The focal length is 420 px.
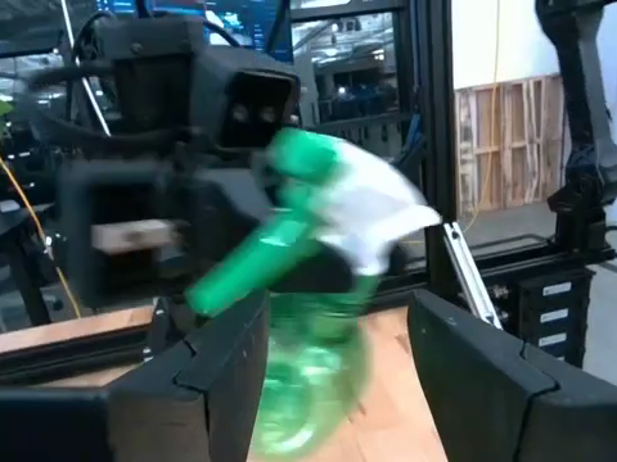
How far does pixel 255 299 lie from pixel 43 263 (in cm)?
234.8

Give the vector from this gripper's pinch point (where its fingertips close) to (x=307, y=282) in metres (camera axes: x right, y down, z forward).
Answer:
(-0.008, -0.002, 0.038)

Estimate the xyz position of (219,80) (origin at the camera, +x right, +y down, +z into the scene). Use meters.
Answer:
(-0.047, -0.079, 0.217)

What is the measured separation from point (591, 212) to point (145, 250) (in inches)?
26.74

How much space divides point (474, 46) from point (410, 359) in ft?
10.894

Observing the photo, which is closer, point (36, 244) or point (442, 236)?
point (442, 236)

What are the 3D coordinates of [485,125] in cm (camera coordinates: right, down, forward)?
(140.8, -84.7, 335.0)

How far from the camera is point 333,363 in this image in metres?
0.155

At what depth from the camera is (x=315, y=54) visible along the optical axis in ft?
10.996

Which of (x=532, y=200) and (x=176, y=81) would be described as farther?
(x=532, y=200)

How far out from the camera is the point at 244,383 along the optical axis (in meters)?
0.078

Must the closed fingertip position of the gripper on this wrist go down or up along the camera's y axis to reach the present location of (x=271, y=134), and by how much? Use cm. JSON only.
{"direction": "up", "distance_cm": 7.4}

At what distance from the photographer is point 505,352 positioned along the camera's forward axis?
7.1 centimetres

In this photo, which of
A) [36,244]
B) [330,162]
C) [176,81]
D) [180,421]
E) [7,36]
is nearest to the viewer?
[180,421]

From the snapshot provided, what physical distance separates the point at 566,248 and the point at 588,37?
1.001 ft

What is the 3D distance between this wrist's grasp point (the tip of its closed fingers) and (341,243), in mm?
42

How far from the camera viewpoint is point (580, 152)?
603 millimetres

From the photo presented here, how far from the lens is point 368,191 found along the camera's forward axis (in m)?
0.144

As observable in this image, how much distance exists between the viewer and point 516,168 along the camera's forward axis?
3452 millimetres

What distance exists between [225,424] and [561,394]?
5.0 cm

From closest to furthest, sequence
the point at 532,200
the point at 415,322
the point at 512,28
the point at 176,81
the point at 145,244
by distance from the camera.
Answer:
the point at 415,322 < the point at 145,244 < the point at 176,81 < the point at 512,28 < the point at 532,200

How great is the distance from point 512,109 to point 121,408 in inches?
150.32

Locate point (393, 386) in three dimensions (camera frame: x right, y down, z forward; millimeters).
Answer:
(90, 166, 442)

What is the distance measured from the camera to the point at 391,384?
0.447 m

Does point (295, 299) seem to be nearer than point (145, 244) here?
Yes

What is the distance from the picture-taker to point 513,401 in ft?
0.206

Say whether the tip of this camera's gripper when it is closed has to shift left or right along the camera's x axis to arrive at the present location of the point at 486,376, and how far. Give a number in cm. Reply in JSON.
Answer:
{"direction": "right", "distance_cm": 2.2}
